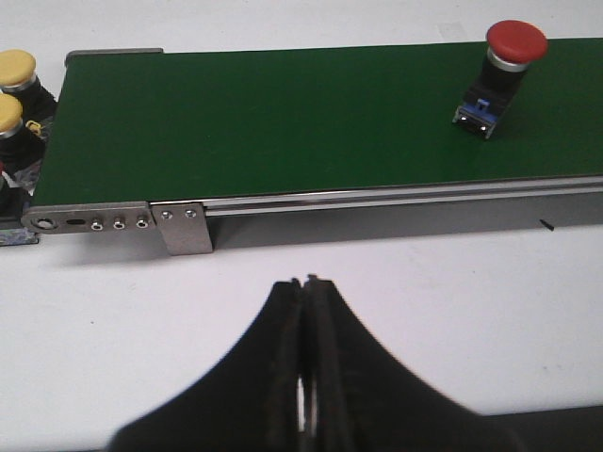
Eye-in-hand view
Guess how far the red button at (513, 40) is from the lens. Roughly 29.5 cm
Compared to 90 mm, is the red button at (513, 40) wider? No
